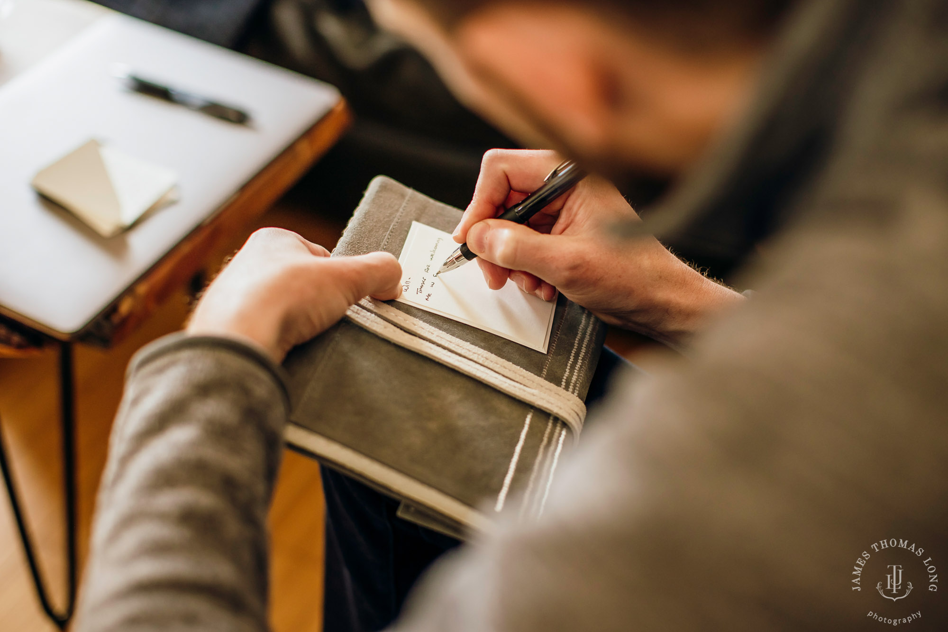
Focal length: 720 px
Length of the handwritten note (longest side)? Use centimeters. 11.1 cm.
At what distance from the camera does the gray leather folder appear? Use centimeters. 40.0 cm.
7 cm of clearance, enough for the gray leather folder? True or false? False.
